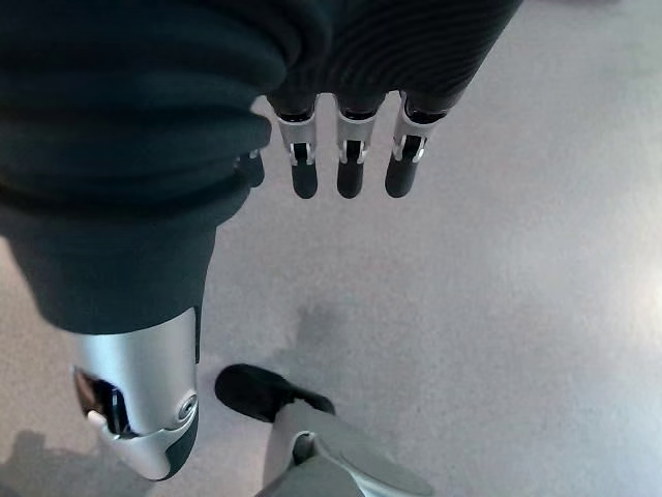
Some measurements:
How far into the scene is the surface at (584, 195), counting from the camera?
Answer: 69.3 cm
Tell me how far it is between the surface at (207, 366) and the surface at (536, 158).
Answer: 78.5 cm
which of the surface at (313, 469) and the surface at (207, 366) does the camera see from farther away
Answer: The surface at (207, 366)
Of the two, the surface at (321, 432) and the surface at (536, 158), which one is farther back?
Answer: The surface at (536, 158)
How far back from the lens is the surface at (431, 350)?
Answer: 57.9 cm
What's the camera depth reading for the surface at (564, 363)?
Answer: 59.1 cm
